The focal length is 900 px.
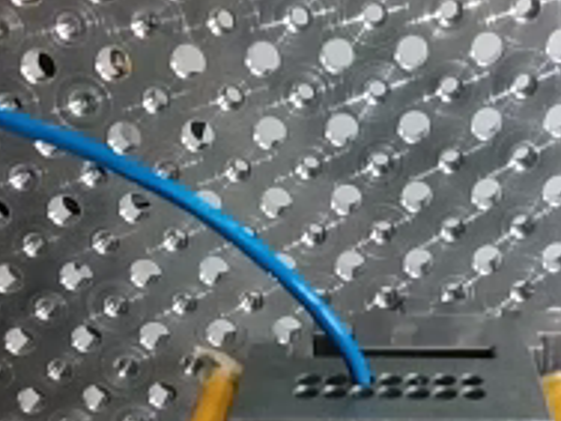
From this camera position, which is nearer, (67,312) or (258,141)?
(258,141)

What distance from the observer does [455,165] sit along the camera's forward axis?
24.8 cm

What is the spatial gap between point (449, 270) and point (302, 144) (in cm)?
5.5

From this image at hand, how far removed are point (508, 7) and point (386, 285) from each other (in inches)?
3.32

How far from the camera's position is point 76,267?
27.2 centimetres

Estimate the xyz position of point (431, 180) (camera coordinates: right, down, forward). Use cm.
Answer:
(4.2, -0.8, 24.9)

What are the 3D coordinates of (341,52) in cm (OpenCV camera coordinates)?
(1.6, -4.2, 24.2)

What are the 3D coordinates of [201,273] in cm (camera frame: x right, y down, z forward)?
(-2.3, 1.8, 26.4)

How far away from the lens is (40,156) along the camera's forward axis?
0.260 m

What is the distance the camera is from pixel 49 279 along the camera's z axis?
0.270 metres

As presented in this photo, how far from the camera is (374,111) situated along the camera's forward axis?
245mm

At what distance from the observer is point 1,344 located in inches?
10.97

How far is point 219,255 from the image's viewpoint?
263mm

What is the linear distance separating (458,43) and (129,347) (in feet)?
0.430

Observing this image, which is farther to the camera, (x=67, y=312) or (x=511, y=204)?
(x=67, y=312)

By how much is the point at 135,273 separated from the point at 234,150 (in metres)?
0.048

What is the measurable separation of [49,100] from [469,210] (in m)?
0.119

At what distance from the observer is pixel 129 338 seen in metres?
0.273

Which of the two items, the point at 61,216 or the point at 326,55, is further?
the point at 61,216

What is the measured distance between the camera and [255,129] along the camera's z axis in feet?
0.822

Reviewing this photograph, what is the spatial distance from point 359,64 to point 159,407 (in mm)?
121
